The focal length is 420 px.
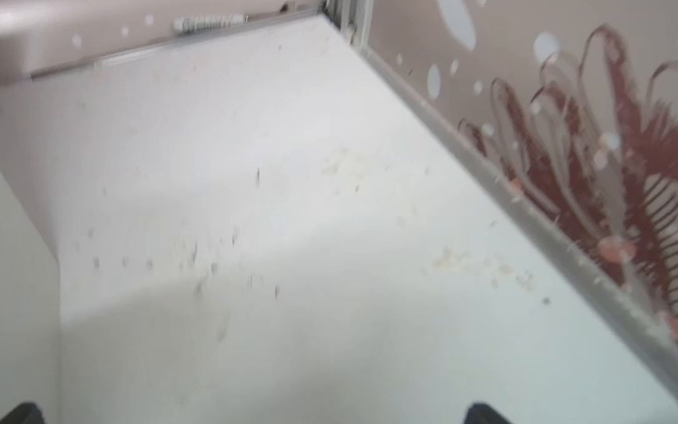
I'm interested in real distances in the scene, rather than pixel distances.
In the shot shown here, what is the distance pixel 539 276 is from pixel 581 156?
0.103 m

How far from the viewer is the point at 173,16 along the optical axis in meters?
0.434

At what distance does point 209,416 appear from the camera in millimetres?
194

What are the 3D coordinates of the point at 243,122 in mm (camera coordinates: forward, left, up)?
(332, 79, 69)

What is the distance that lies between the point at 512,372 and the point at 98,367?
0.681ft

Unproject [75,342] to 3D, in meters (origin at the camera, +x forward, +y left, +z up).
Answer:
(0.204, 0.141, -0.066)

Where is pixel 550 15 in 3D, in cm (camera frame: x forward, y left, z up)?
(31.3, -13.7, 12.4)

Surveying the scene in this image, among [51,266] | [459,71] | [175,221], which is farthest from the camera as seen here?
[459,71]

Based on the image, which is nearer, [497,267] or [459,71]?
[497,267]

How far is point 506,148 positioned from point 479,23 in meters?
0.098

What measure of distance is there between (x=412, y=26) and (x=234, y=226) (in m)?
0.284

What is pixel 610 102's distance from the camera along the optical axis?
0.298 metres

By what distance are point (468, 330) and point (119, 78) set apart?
13.33 inches

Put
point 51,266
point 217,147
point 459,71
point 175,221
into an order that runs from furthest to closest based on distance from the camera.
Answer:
1. point 459,71
2. point 217,147
3. point 175,221
4. point 51,266

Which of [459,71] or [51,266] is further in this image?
[459,71]

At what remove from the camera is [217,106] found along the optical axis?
13.41 inches

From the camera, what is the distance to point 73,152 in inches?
11.36

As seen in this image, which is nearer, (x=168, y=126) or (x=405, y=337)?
(x=405, y=337)

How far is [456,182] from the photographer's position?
31.3 centimetres

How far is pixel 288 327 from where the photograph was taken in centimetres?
22.8

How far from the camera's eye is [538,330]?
25.0cm

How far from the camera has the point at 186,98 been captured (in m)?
0.343

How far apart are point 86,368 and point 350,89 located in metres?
0.283
